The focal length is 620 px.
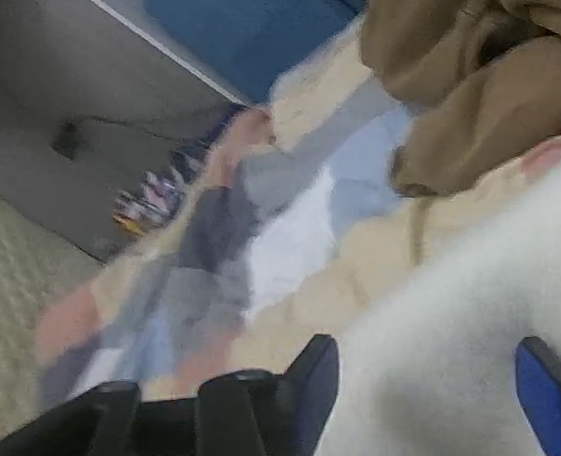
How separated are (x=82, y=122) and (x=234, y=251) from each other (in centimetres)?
127.9

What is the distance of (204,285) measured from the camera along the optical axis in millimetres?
929

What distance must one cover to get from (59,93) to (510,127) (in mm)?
1778

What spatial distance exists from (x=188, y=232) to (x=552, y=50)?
68.8 cm

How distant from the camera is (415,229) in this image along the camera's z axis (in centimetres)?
51.3

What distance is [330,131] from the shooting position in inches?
32.96

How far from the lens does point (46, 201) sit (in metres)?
1.815

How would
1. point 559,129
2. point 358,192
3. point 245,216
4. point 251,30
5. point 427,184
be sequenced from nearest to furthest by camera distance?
point 559,129
point 427,184
point 358,192
point 245,216
point 251,30

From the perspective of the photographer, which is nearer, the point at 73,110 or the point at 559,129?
the point at 559,129

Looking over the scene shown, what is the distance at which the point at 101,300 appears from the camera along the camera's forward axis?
1188 millimetres

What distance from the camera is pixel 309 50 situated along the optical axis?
1.716 metres

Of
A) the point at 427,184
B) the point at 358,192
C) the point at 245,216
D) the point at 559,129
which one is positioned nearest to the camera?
the point at 559,129

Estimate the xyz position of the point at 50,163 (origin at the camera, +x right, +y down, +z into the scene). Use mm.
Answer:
(-767, -200, 1906)

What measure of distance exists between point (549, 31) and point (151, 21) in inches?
61.86

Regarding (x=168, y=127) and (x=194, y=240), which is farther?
(x=168, y=127)

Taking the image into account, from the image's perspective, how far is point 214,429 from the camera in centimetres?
8.3

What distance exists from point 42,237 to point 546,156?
1.515m

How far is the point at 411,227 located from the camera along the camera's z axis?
517 mm

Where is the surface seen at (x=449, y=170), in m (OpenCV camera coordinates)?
(0.140, -0.048, 0.493)

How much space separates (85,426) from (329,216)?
61.0cm

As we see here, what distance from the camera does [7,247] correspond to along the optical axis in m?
1.545

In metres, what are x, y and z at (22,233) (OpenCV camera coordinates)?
(-0.732, 0.021, 1.613)
